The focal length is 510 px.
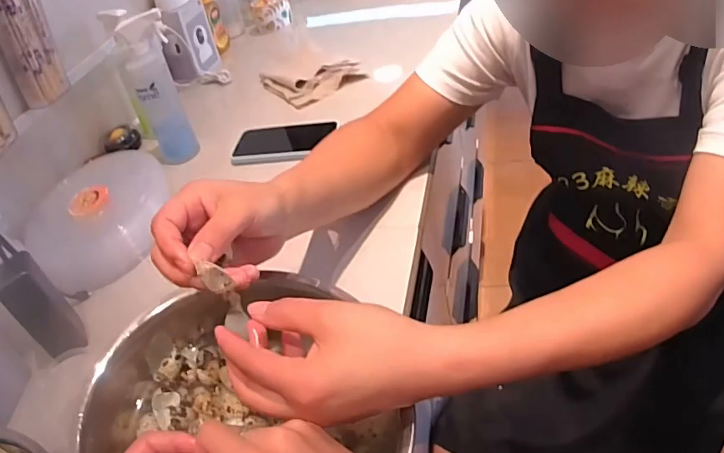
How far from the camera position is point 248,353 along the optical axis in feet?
0.97

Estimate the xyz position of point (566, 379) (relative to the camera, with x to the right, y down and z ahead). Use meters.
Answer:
(0.283, 0.228, 0.672)

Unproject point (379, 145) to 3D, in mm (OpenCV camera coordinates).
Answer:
(19, -91, 574)

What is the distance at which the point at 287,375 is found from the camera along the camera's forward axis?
27.8 cm

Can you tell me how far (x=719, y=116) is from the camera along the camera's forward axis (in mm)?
368

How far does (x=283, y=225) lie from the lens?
0.42 m

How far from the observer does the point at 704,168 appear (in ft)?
1.21

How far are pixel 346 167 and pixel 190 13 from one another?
634 mm

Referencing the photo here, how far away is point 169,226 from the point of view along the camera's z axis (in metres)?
0.34

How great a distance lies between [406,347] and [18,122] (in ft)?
2.26

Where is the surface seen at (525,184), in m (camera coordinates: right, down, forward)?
(0.664, -0.164, 2.008)

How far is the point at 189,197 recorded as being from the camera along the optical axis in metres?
0.37

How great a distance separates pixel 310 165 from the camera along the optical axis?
488mm

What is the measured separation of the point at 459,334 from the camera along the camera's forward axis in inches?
11.55
